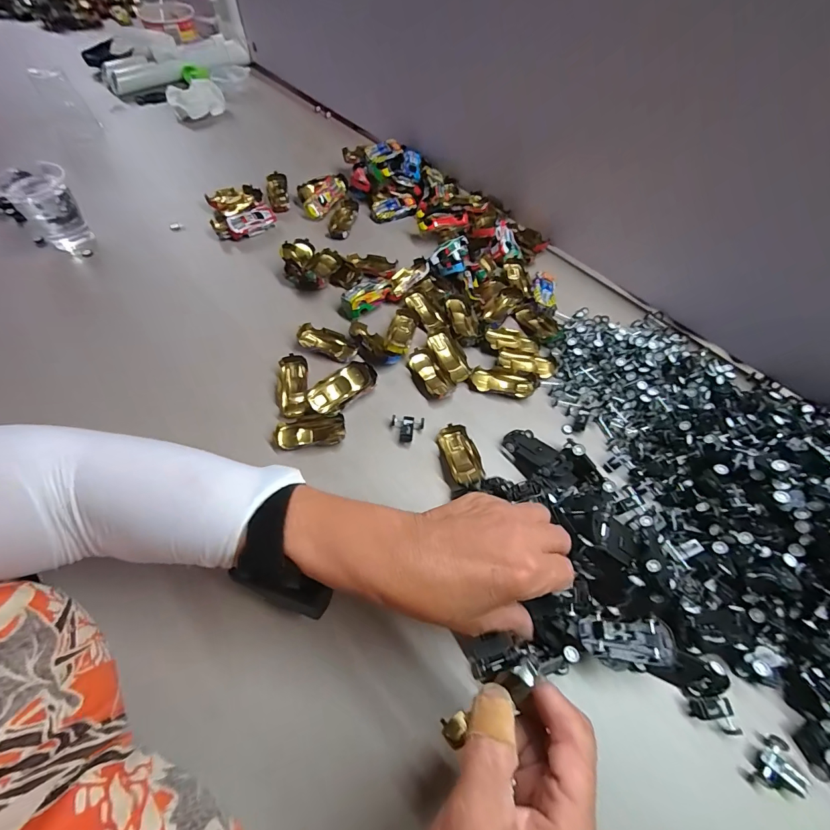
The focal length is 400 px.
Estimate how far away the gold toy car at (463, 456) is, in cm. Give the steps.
Opposite edges: (446, 426), (475, 486)
Actual size ≈ 6.1 cm
Size in pixels = sqrt((475 - 446)^2 + (486 - 426)^2) = 67 px
Depth = focal length * actual size / size in pixels = 400 * 6.1 / 67 = 36.4 cm
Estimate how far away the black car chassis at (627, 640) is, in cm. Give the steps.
Opposite edges: (580, 642), (676, 645)
Actual size ≈ 6.7 cm
Size in pixels = sqrt((676 - 580)^2 + (645 - 642)^2) = 96 px
Depth = focal length * actual size / size in pixels = 400 * 6.7 / 96 = 27.9 cm
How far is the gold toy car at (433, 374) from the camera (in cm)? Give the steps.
Opposite edges: (411, 354), (444, 398)
Actual size ≈ 5.7 cm
Size in pixels = sqrt((444 - 411)^2 + (398 - 354)^2) = 55 px
Depth = focal length * actual size / size in pixels = 400 * 5.7 / 55 = 41.5 cm
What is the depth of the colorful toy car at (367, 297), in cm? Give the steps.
Opposite edges: (338, 311), (390, 283)
Actual size ≈ 6.7 cm
Size in pixels = sqrt((390 - 338)^2 + (311 - 283)^2) = 59 px
Depth = focal length * actual size / size in pixels = 400 * 6.7 / 59 = 45.4 cm
